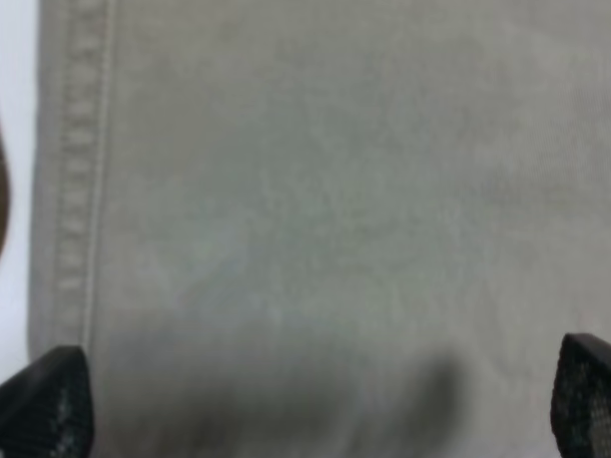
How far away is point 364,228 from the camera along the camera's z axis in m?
0.15

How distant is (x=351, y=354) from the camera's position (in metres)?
0.16

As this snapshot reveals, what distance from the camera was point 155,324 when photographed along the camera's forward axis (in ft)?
0.46

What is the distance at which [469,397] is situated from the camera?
0.564 ft

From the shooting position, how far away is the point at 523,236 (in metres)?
0.16

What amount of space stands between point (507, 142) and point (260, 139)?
0.206 feet

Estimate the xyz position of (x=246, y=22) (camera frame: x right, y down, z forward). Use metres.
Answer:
(-0.013, -0.044, 0.129)

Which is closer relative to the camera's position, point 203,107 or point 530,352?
point 203,107

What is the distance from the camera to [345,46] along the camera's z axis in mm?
136

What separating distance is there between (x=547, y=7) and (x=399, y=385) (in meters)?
0.10

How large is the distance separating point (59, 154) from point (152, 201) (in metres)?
0.02

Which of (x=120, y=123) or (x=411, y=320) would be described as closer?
(x=120, y=123)

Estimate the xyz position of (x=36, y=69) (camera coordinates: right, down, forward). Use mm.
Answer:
(-54, -32, 121)

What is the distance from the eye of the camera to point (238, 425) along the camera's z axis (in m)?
0.15

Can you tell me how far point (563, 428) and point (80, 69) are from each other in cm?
11.9

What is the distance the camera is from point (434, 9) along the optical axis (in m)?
0.14

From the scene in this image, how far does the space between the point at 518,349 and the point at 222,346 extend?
8.6cm

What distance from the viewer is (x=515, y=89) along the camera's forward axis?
149mm

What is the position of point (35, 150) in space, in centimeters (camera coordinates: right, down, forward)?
(-5.6, -1.6, 12.5)

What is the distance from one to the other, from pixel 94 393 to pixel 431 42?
113mm
